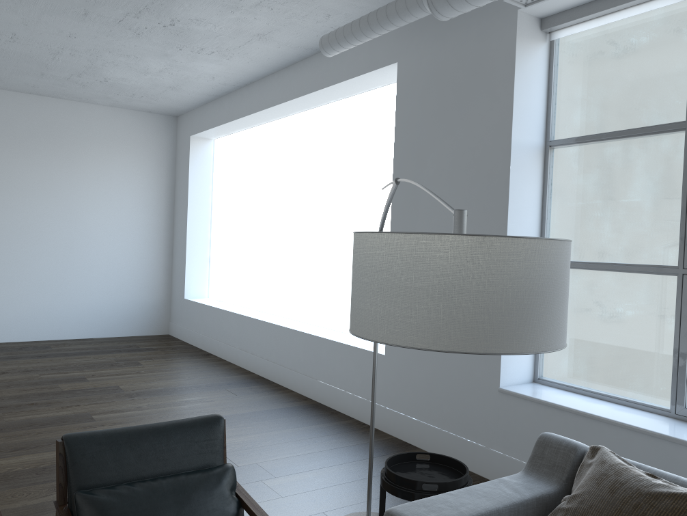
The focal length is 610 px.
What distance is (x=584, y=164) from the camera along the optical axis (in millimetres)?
14701

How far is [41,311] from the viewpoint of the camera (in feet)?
26.4

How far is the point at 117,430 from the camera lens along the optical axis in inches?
92.2

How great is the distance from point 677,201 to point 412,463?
14.8m

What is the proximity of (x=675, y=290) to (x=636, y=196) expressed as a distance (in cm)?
250

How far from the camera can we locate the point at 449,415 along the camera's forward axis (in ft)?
13.6

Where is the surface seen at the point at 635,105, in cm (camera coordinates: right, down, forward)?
(725, -378, 1503)

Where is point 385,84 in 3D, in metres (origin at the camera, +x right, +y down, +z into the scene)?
(0.37, -1.53, 5.35)

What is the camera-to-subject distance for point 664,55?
50.4 ft

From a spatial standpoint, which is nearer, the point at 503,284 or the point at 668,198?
the point at 503,284

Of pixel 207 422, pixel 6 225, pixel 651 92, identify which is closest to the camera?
pixel 207 422

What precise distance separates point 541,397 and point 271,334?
11.1 feet

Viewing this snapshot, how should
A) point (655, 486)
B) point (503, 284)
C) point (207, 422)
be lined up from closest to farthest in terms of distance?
point (503, 284) < point (655, 486) < point (207, 422)

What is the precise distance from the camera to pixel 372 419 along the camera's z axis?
10.3 feet

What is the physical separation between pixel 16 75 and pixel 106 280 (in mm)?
2888

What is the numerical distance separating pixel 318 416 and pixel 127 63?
4.09m

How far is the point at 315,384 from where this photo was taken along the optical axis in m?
5.57

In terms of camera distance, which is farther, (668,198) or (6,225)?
(668,198)

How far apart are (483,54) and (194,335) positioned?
18.5 feet

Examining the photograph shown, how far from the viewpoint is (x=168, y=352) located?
7.57 meters

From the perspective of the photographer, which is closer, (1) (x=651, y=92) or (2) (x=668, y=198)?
(2) (x=668, y=198)

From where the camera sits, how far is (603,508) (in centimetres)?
203

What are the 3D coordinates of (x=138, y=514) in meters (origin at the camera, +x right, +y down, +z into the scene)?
(-0.72, 0.90, 2.12)
